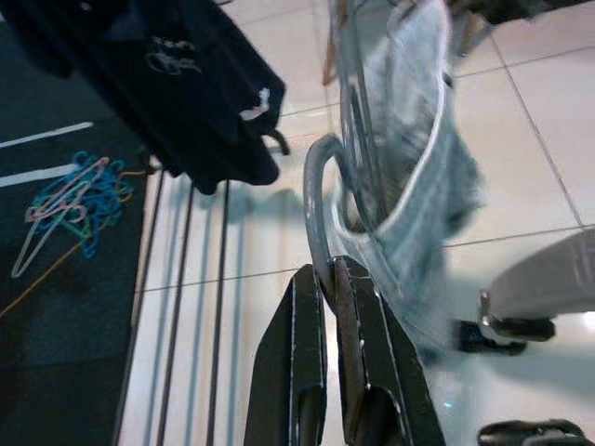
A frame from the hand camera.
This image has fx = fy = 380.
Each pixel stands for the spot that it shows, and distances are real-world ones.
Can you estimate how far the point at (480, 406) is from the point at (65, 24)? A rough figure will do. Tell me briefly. approx 1.00 metres
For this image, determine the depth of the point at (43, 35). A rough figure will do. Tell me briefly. 0.55 metres from the camera.
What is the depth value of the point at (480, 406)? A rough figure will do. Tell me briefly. Roughly 0.78 metres.
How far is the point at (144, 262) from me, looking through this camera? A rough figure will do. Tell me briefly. It's roughly 1.09 metres from the lens.
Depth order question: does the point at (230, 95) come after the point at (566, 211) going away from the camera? No.
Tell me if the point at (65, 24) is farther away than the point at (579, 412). No.
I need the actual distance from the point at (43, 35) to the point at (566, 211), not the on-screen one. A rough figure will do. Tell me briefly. ~1.13 metres
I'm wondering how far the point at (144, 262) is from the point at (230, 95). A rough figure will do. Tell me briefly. Just about 0.67 metres.
